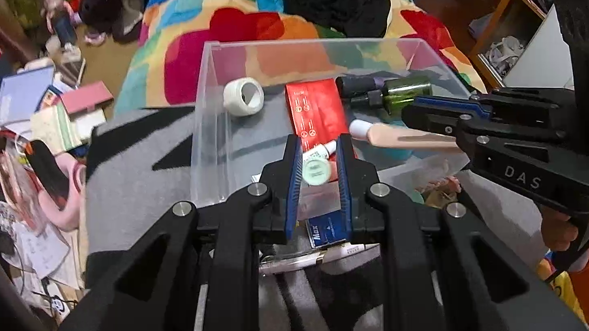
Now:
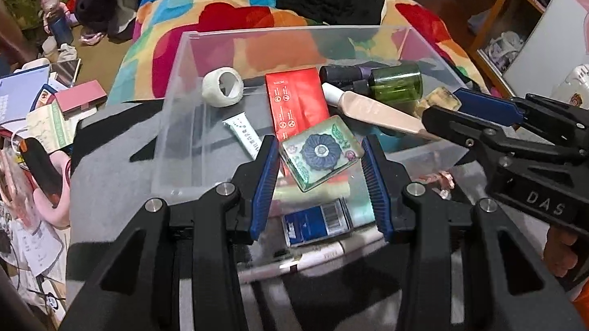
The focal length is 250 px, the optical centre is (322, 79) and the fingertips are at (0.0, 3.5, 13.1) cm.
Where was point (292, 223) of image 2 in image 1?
[316, 226]
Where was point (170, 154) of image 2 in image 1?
[202, 164]
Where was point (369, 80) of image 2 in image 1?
[383, 91]
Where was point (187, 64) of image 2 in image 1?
[209, 73]
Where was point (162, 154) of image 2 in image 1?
[196, 161]
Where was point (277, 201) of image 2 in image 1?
[302, 206]
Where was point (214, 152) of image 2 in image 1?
[237, 160]
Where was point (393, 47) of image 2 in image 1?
[403, 58]
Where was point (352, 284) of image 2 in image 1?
[371, 281]
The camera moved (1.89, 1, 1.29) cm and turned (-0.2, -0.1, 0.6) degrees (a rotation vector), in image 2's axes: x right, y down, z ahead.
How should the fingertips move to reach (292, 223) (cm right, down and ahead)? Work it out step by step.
Match in image 1: (316, 226)
Lens distortion: too large to triangulate
Estimated depth ≈ 16.2 cm
Right of the camera ≈ -2.2 cm
Down from the camera ≈ 10.7 cm
Offset = (right, down, depth) − fingertips = (-2.2, 10.7, 16.2) − (0.0, 3.5, 13.1) = (-2.2, 7.2, 3.1) cm
Between the fingers? no
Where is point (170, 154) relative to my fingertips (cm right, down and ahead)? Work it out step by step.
Match in image 1: (202, 164)
Lens distortion: too large to triangulate
Estimated depth ≈ 13.0 cm
Right of the camera ≈ -9.5 cm
Down from the camera ≈ 4.7 cm
Offset = (right, down, depth) − fingertips = (-9.5, 4.7, 13.0) − (0.0, 3.5, 13.1) = (-9.5, 1.2, -0.1) cm
Between the fingers? no
